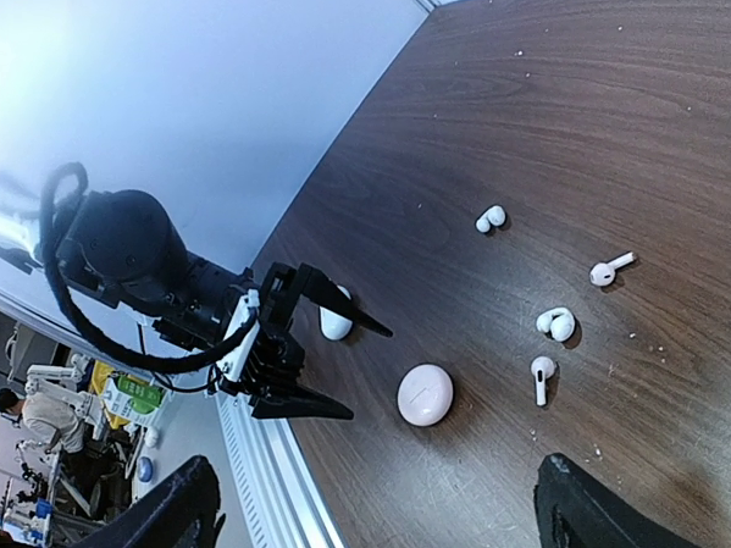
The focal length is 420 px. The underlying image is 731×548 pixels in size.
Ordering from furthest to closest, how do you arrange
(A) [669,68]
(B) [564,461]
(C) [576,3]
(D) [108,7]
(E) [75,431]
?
1. (E) [75,431]
2. (D) [108,7]
3. (C) [576,3]
4. (A) [669,68]
5. (B) [564,461]

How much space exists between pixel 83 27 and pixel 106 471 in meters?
3.57

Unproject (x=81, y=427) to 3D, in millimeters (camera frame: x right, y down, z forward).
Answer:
(-2339, 1276, 2696)

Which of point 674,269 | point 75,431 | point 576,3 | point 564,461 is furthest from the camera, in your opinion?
point 75,431

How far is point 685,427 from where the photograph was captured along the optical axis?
0.562 ft

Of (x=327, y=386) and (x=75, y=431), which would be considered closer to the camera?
(x=327, y=386)

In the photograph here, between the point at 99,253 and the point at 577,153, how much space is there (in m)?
0.37

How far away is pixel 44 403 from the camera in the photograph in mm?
2540

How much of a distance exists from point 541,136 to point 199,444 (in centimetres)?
65.2

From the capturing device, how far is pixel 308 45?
71.8cm

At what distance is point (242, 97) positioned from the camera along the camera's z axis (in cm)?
70.7

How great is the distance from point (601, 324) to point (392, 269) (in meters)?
0.24

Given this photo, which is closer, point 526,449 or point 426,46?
point 526,449

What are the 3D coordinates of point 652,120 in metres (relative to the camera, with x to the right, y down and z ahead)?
(0.234, -0.124, 0.265)

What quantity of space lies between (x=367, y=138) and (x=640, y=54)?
17.03 inches

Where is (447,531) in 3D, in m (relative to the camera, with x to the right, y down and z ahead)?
(0.057, 0.183, 0.252)

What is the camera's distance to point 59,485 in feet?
8.39

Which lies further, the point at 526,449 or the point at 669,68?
the point at 669,68

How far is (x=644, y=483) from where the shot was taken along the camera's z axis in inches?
6.87

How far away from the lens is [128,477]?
2.776 feet

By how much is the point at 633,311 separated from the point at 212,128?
28.57 inches

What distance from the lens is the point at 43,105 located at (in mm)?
547

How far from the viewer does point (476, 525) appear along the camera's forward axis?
23.9 cm
